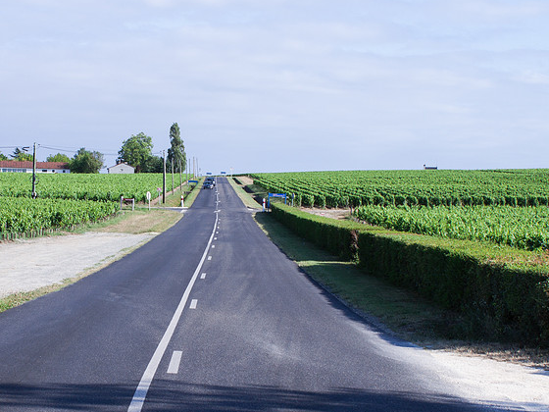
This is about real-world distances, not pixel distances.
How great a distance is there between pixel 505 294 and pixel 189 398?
23.3 ft

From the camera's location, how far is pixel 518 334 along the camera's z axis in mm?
12311

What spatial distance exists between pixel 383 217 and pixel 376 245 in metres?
17.3

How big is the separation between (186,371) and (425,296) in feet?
33.8

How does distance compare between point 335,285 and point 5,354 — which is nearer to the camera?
point 5,354

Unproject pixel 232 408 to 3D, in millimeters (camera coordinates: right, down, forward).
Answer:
(-455, 2201, 7404)

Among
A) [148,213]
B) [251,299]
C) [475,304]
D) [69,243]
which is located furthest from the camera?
[148,213]

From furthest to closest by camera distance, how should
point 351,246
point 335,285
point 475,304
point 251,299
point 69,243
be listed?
point 69,243, point 351,246, point 335,285, point 251,299, point 475,304

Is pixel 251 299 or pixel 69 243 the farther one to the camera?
pixel 69 243

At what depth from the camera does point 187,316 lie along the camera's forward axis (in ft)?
47.6

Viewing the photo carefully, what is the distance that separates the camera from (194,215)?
7246cm

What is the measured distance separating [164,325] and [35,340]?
282 cm

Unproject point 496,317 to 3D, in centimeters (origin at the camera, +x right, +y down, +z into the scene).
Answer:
(405, 205, 1293)

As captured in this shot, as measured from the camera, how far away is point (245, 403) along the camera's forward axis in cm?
762

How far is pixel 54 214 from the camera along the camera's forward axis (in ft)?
158

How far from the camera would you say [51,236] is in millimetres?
45154

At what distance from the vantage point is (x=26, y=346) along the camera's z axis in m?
10.5

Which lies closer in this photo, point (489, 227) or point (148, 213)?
point (489, 227)

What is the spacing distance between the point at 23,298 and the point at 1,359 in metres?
7.45

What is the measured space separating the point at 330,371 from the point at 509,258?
602cm

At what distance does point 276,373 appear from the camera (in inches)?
365

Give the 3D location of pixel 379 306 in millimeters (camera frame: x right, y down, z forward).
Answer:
(2582, 2494, 17205)

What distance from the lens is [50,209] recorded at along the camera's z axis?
47.4 m
